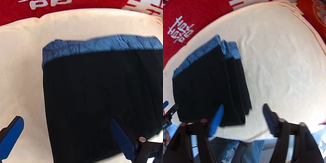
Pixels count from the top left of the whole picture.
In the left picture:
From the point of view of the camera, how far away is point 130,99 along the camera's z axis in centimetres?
14.3

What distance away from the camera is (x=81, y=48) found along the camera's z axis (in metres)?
0.152

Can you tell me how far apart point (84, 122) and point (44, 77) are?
8.6 cm

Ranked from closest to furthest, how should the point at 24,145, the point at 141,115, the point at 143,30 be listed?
the point at 141,115, the point at 24,145, the point at 143,30

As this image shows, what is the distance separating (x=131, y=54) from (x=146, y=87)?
0.061m

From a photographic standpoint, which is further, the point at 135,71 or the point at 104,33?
the point at 104,33

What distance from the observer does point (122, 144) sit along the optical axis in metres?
0.075

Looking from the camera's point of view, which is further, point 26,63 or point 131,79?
point 26,63

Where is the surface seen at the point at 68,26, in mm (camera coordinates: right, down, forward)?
(-32, -164, 276)

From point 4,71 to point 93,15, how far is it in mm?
320

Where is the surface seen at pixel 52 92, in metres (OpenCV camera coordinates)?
(-0.039, 0.015, 0.136)

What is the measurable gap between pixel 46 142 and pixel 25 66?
7.35 inches

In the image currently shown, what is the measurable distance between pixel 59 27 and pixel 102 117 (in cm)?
27.0

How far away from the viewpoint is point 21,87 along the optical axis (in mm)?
212

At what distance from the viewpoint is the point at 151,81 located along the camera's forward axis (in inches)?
6.10

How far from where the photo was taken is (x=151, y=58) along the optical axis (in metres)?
0.168

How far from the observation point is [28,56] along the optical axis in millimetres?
239

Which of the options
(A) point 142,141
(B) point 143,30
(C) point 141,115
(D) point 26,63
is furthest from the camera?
(B) point 143,30

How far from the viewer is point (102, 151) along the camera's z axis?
117 mm

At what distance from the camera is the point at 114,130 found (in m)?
0.096

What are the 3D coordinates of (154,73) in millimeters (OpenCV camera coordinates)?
(138, -17, 160)

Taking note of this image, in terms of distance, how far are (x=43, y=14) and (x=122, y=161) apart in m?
0.489

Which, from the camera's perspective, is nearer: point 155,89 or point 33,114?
point 155,89
